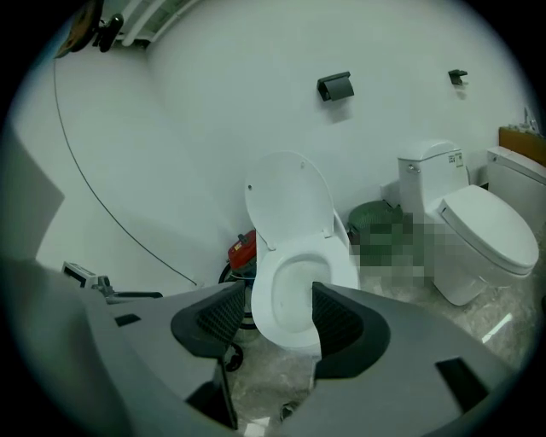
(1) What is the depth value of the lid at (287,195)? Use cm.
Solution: 55 cm or so.
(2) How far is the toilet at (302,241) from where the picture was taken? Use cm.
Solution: I'd estimate 56 cm.
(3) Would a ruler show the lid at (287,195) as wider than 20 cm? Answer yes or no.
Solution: yes
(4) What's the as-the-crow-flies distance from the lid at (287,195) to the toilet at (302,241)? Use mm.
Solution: Looks like 217 mm.
